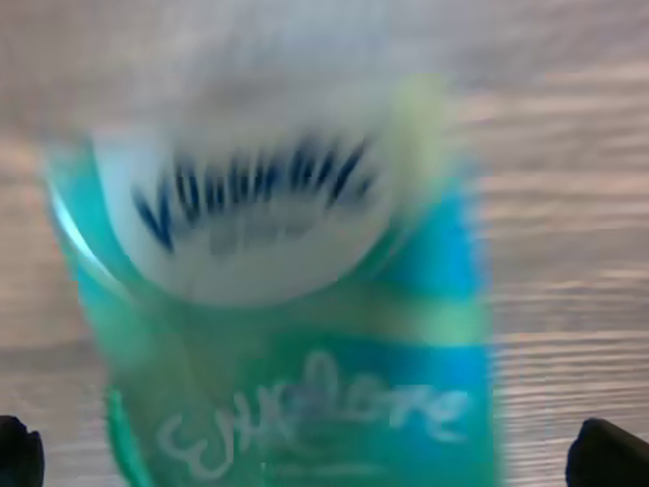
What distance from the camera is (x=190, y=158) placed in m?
0.17

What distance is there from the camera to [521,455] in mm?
203

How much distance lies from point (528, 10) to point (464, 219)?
67 millimetres

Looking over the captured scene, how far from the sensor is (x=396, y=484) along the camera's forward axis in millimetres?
198

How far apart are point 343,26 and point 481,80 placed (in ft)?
0.15

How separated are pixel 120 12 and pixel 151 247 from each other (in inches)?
2.88

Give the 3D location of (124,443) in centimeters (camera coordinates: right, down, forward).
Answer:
(-7.4, 7.4, 18.7)

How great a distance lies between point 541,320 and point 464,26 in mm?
103

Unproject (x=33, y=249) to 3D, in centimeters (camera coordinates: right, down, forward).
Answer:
(-9.8, 0.2, 17.0)

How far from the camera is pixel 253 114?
0.17 m

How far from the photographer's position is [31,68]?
158mm

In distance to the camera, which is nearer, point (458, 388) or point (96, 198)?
point (96, 198)

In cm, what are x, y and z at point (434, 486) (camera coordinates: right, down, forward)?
(4.2, 9.3, 20.1)

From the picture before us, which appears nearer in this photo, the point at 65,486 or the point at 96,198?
the point at 96,198

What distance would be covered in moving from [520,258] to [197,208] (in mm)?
111

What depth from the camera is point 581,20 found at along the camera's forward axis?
0.560ft

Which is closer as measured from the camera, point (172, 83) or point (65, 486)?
point (172, 83)

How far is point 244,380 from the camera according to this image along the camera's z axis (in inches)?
7.17

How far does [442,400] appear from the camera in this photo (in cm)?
19.4

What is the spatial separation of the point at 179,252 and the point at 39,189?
4.9 cm

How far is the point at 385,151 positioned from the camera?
0.17 m
